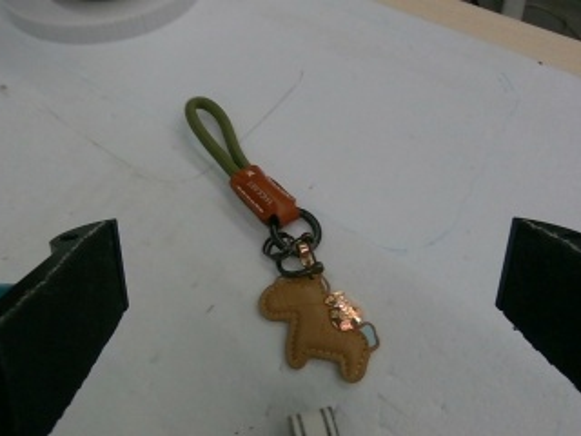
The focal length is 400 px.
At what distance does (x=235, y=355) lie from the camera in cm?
17.5

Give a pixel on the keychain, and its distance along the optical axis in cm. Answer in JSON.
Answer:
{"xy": [284, 253], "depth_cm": 19.8}

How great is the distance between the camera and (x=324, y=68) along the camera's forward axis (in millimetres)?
282

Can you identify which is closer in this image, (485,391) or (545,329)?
(545,329)

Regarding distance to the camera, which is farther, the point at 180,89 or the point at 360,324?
the point at 180,89

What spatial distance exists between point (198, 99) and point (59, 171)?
94 millimetres

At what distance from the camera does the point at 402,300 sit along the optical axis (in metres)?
0.192

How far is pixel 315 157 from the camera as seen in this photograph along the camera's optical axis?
0.237 m

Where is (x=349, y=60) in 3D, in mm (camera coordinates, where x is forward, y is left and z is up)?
(287, -42, 113)

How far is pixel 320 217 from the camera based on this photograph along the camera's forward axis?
215 millimetres

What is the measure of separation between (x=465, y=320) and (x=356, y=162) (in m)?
0.103

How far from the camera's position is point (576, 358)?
0.255 ft

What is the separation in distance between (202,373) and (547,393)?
0.147m

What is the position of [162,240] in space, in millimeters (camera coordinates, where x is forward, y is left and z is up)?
(203, 67, -12)

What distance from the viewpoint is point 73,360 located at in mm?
71

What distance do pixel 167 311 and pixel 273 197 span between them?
3.00 inches

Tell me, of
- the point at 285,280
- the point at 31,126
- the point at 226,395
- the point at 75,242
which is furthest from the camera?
the point at 31,126

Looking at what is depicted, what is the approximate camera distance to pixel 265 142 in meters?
0.242
